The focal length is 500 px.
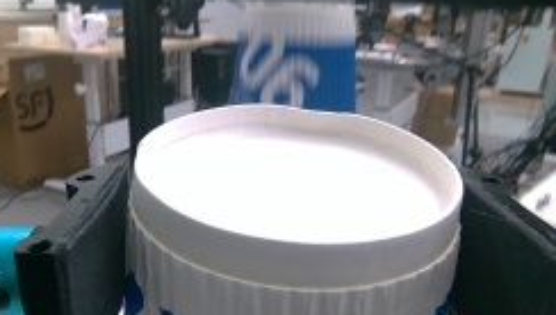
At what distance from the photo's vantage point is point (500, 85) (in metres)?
5.487

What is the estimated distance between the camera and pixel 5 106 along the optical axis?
2.291 m

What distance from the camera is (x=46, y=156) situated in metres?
2.479

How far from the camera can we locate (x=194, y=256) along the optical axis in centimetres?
7.3

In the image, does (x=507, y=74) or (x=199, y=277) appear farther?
(x=507, y=74)

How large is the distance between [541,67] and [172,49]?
168.71 inches

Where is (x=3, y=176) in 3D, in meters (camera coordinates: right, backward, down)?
(-1.430, -2.461, 0.099)

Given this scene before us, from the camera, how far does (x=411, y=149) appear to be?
10.5 centimetres

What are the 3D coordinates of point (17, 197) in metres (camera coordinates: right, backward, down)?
(-1.284, -2.326, 0.194)

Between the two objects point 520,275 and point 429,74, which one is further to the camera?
point 429,74

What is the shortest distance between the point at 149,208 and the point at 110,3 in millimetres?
3103

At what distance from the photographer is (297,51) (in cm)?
24.7

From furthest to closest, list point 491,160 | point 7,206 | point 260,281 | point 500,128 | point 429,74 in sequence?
point 500,128 → point 491,160 → point 7,206 → point 429,74 → point 260,281

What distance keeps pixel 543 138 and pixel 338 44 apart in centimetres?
300.7

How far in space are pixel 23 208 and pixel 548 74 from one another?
2.970 metres

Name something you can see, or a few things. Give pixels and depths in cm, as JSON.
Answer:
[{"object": "held cup", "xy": [290, 295], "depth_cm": 6.9}]

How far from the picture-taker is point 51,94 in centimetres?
244.0

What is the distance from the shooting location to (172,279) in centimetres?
7.5
